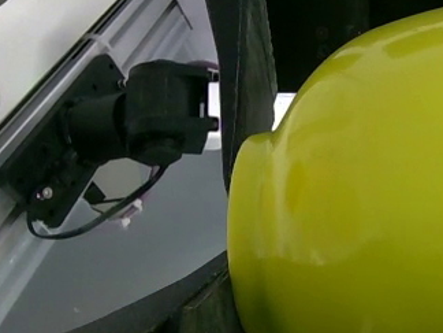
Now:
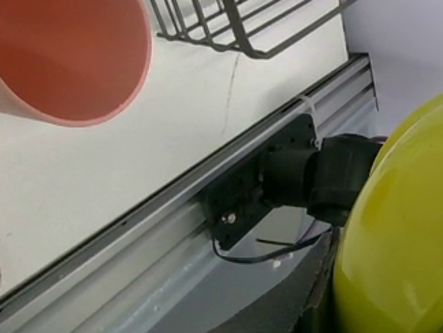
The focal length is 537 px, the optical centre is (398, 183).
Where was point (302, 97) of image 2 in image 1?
[92, 37]
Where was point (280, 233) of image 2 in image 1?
[117, 189]
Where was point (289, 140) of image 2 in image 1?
[90, 88]
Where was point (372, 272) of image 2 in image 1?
moved
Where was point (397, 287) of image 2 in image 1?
moved
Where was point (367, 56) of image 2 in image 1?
out of view
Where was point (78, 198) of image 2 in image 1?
out of view
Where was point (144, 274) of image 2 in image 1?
out of view
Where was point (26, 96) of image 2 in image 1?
out of view
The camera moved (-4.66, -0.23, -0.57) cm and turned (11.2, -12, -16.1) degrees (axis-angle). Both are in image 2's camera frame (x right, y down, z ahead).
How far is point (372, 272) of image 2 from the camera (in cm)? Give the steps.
In image 1: it moved, so can't triangulate
Depth by eye ≈ 8.8 cm
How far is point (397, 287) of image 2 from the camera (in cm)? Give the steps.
In image 1: it moved, so can't triangulate
Depth by eye ≈ 8.2 cm
